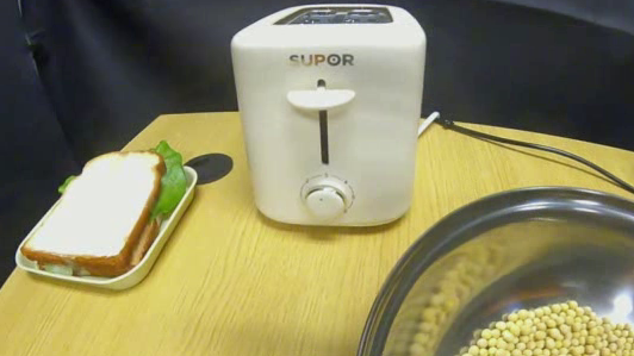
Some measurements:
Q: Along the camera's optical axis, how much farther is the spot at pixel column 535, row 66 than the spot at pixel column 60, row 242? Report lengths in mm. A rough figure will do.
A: It's 247 mm deeper.
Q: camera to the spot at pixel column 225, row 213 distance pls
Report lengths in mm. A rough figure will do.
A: Approximately 304 mm.
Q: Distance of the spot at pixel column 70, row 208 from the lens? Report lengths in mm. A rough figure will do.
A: Its depth is about 262 mm.
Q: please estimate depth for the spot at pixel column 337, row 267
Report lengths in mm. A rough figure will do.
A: The depth is 248 mm.
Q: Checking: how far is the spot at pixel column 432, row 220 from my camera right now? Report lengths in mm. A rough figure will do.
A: Its depth is about 290 mm.
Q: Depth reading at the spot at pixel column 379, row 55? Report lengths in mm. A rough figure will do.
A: Roughly 201 mm from the viewpoint.
